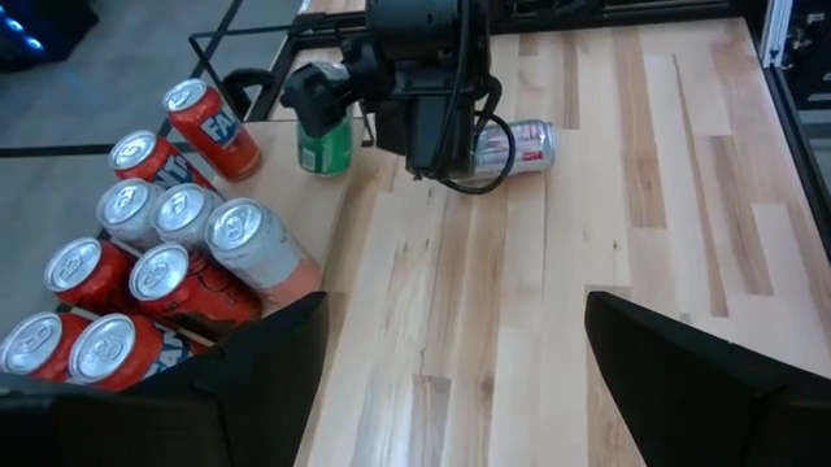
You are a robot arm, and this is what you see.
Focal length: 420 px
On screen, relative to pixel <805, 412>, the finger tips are higher.
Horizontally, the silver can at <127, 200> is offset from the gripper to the left.
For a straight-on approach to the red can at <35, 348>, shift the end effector 32.2 cm left and 14.5 cm down.
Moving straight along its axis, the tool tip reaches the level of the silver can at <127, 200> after 29.8 cm.
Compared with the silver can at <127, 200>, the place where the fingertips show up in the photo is lower.
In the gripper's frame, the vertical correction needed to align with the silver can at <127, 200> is 5.1 cm down.
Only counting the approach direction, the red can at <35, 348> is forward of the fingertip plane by 18.8 cm.
